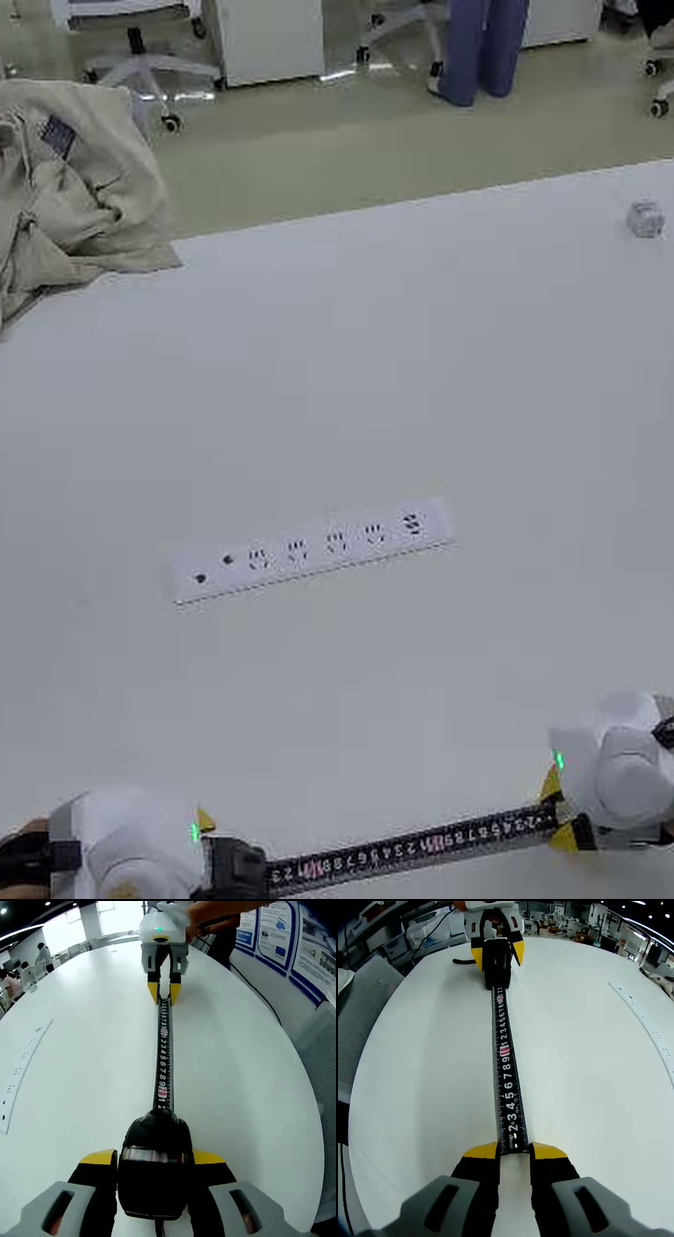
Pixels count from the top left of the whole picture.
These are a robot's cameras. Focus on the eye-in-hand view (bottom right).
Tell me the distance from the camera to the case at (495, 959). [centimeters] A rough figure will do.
18 centimetres
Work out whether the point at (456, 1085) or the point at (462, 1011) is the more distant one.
the point at (462, 1011)
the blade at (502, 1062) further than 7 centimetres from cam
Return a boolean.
true
